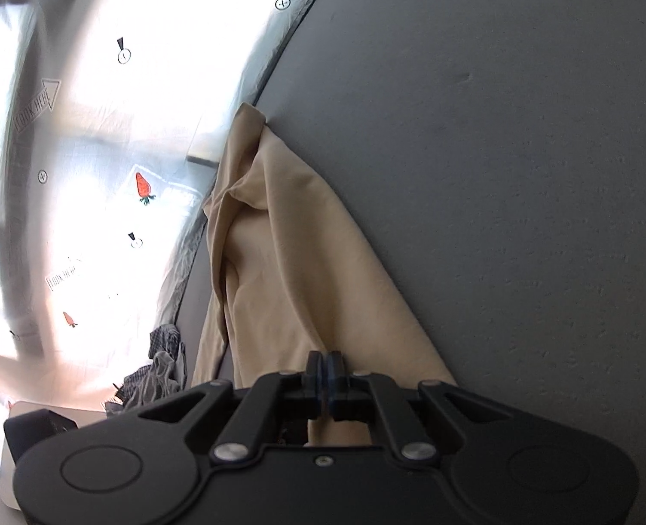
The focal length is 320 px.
The surface at [217, 272] sits 32.4cm from the camera.
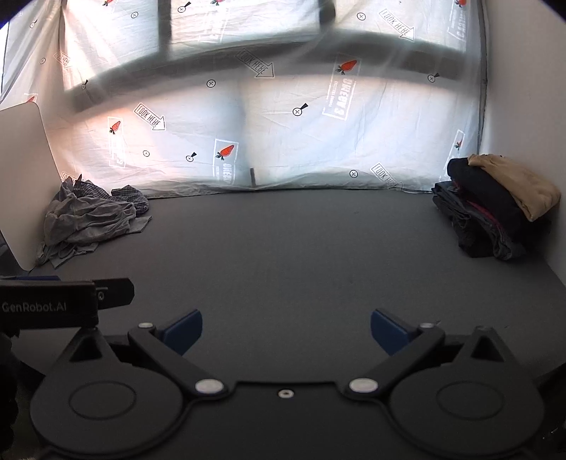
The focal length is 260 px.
The surface at [248, 325] sits 44.1cm from the camera.
